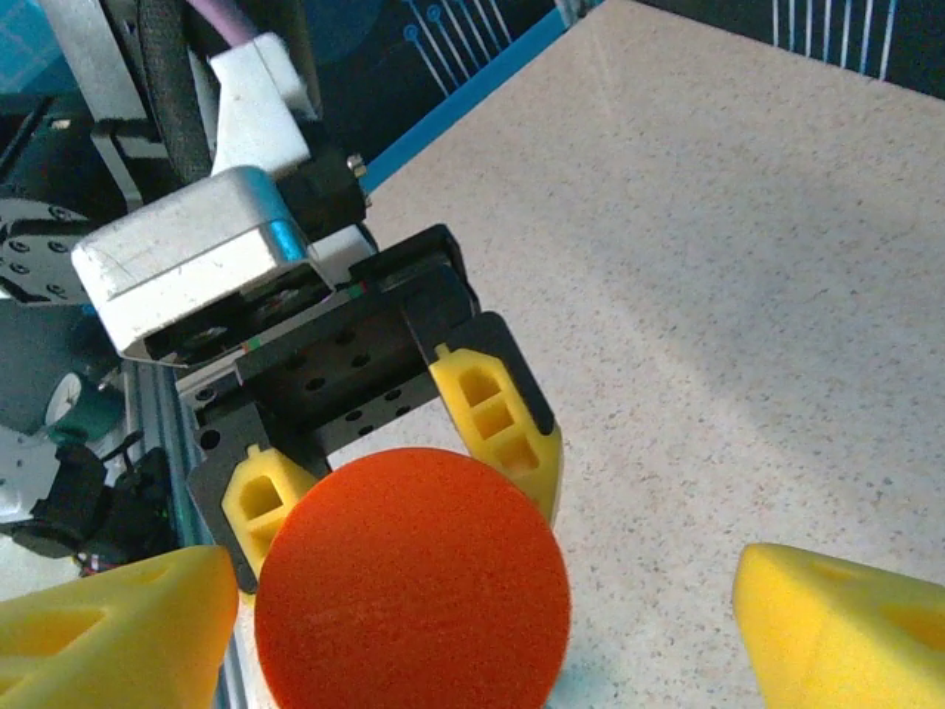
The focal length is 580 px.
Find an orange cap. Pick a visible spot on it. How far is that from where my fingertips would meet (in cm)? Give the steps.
Where the fingertips would meet: pixel (483, 575), depth ≈ 9.3 cm
Orange cap: pixel (415, 582), depth ≈ 8.8 cm
Forward = object depth - fingertip depth = 8.8 - 9.3 = -0.5 cm
Right of the fingertips ≈ -1.0 cm
Down from the fingertips ≈ -0.1 cm
Straight-line distance = √(forward² + right² + down²) = √((-0.5)² + (-1.0)² + (-0.1)²) = 1.1 cm
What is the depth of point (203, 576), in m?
0.083
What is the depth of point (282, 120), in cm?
12.2
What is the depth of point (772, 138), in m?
0.492
